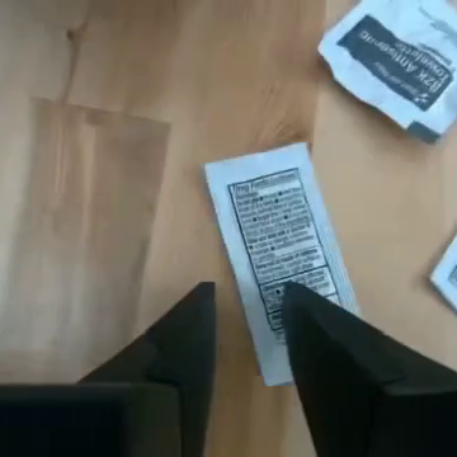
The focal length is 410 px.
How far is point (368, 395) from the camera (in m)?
0.060
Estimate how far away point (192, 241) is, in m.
0.114
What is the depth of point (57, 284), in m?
0.108
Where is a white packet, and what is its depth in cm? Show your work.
Position in the image: (264, 189)
Endpoints: (236, 276), (338, 248)
Apparent span = sqrt((338 - 236)^2 + (276 - 248)^2) = 106 px
True span ≈ 3.1 cm
Distance from the camera = focal length * true span / apparent span = 410 * 3.1 / 106 = 12.0 cm
